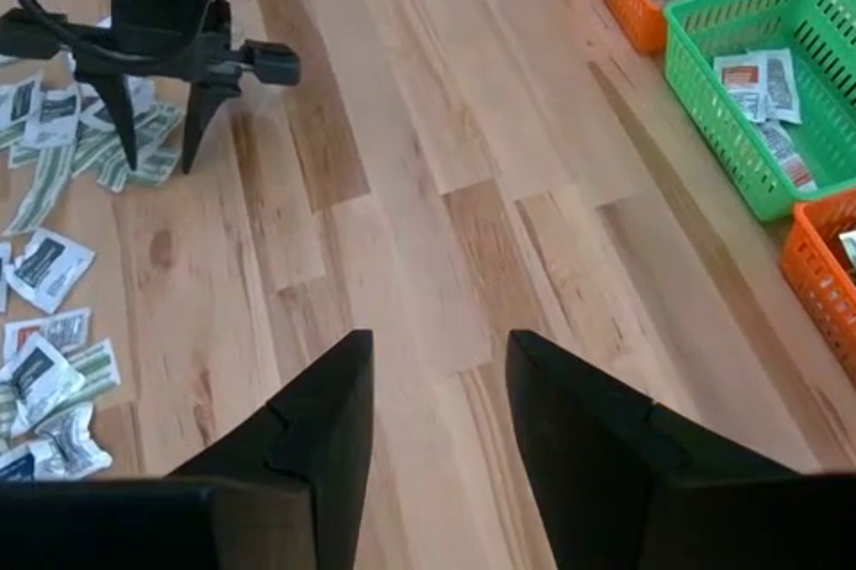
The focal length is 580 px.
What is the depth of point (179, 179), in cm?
42.9
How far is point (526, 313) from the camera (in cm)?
35.0
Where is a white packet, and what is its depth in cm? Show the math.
Position in the image: (43, 276)
Edges: (25, 297), (68, 240)
Size in the image = √((68 - 25)² + (297 - 240)²) = 71 px
Actual size ≈ 4.8 cm
Depth = focal length · actual size / size in the image = 580 · 4.8 / 71 = 39.2 cm
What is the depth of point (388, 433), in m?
0.331
